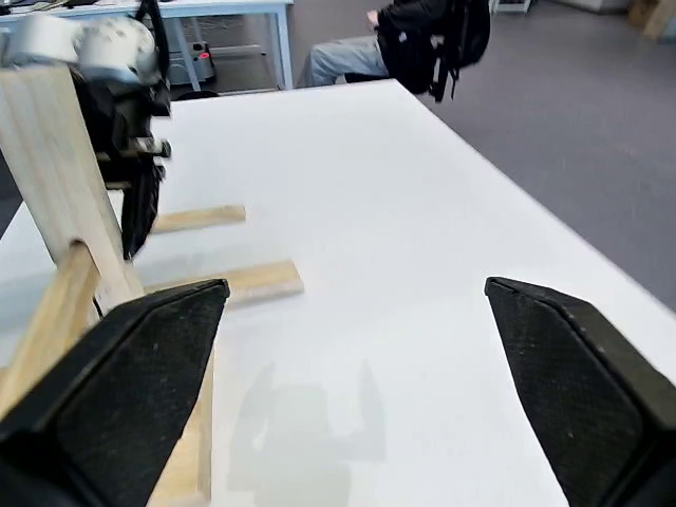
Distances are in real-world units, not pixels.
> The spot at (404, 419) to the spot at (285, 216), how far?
11.8 inches
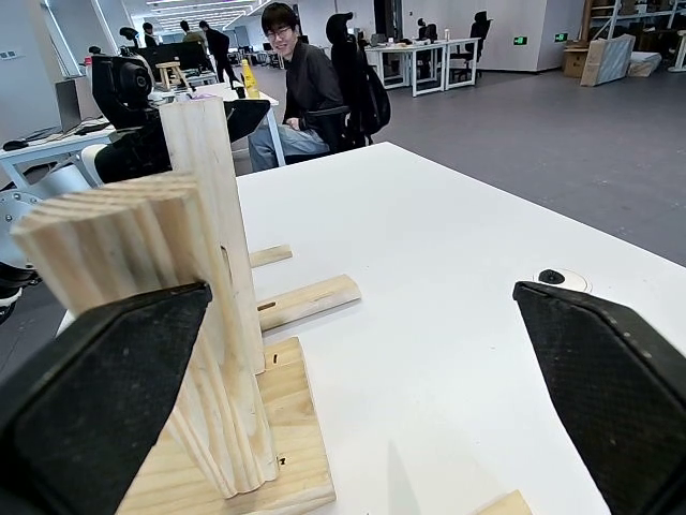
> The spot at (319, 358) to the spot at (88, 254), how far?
9.0 inches
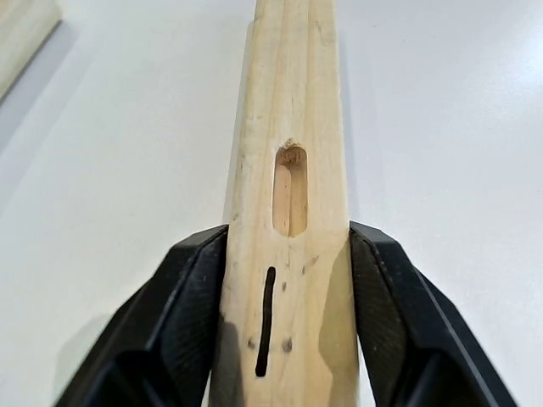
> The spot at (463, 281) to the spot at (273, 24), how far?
5.6 inches
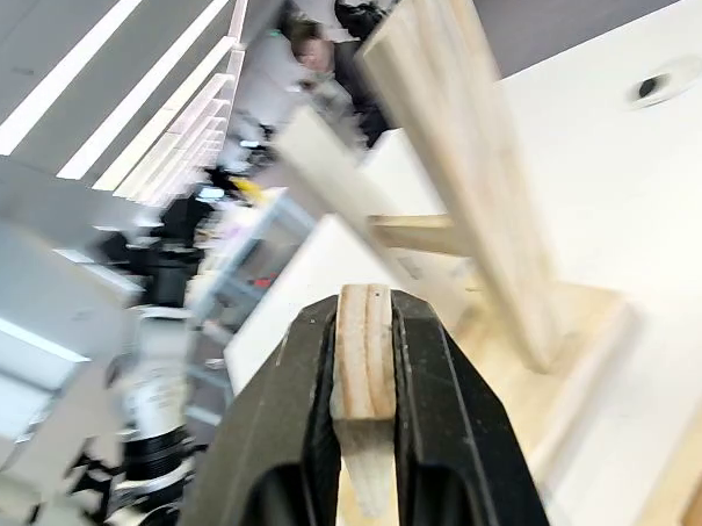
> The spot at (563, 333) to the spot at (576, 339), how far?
0.3 inches
